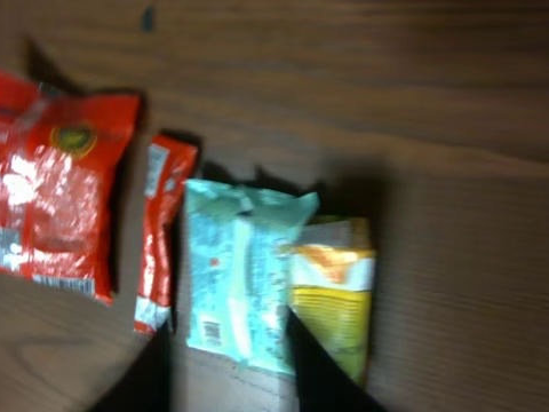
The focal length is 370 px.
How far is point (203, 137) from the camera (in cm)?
24.3
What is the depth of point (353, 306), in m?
0.18
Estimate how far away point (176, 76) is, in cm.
23.9
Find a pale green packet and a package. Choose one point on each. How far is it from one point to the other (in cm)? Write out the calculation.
Pale green packet: pixel (246, 221), depth ≈ 21.9 cm
Package: pixel (54, 136), depth ≈ 23.7 cm
Gap across the image ≈ 13.3 cm
Depth gap = 23.7 - 21.9 = 1.8 cm
Distance = sqrt(gap across the image^2 + depth gap^2) = sqrt(13.3^2 + 1.8^2) = 13.4 cm
